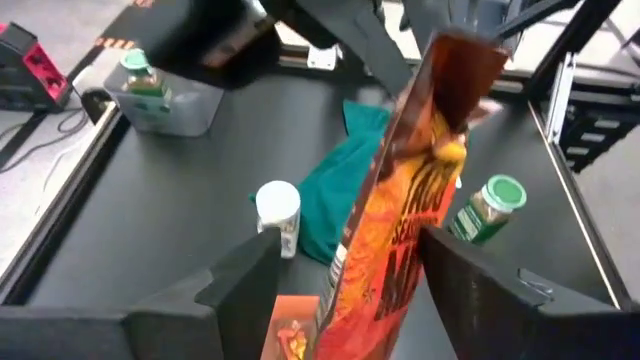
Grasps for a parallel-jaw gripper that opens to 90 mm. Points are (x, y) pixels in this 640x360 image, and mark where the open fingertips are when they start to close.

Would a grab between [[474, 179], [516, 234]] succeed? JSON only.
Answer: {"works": true}

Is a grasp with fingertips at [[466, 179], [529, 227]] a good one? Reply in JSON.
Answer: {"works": true}

